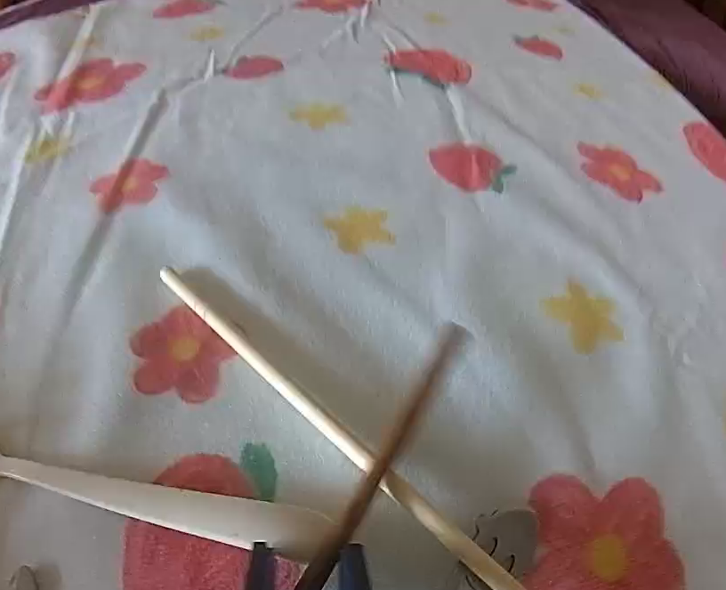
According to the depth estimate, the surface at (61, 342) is sixteen centimetres from the camera.
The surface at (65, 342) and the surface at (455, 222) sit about fourteen centimetres from each other.
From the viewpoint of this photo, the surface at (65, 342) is sixteen centimetres away.
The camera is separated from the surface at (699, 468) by fifteen centimetres.
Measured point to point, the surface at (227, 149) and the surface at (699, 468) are twenty-two centimetres apart.
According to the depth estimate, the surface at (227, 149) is twenty-three centimetres from the camera.
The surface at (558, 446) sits fifteen centimetres from the camera.
